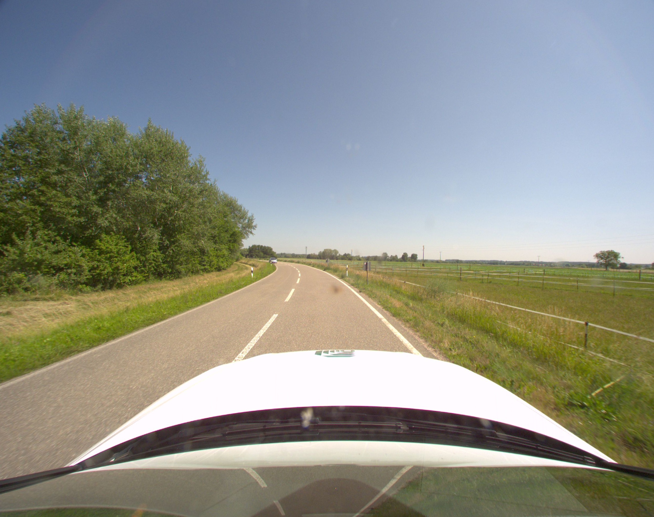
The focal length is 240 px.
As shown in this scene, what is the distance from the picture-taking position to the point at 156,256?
2039cm

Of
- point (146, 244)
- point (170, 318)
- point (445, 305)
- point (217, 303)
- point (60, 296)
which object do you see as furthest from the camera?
point (146, 244)

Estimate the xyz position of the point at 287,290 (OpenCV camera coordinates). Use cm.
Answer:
(-215, 161, 1177)

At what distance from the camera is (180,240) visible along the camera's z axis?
22.6 m

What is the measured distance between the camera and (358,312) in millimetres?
6685

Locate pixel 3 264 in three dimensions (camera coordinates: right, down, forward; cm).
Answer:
(-1630, 38, 1217)

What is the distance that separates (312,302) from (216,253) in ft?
106

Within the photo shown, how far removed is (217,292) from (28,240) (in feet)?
39.3

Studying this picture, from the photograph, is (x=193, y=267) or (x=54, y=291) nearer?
(x=54, y=291)

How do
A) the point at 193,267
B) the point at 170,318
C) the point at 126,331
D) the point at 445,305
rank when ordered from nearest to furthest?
the point at 126,331 < the point at 170,318 < the point at 445,305 < the point at 193,267

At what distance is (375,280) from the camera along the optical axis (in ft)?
54.8

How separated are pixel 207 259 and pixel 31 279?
17822 millimetres

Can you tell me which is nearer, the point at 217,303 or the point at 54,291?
the point at 217,303

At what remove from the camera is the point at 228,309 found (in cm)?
762

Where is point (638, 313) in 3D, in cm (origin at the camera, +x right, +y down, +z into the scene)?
(1768, 322, 1409)

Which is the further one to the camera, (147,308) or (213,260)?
(213,260)

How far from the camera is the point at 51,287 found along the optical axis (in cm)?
1305

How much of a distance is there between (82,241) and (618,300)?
38166mm

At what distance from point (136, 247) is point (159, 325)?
57.6 feet

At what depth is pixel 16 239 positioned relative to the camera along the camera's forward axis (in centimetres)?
1342

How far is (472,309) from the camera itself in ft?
21.2

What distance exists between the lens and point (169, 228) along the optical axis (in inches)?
888

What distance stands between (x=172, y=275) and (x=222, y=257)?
654 inches
